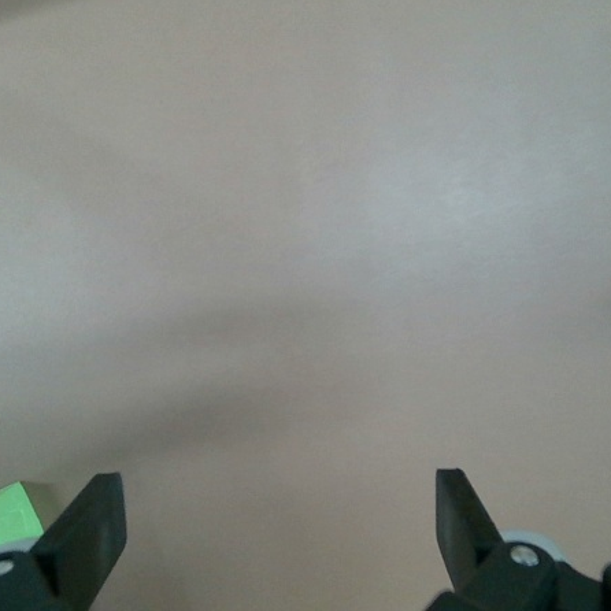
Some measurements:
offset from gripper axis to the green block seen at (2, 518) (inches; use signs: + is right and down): -10.6, 7.3
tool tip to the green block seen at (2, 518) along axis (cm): 28.9
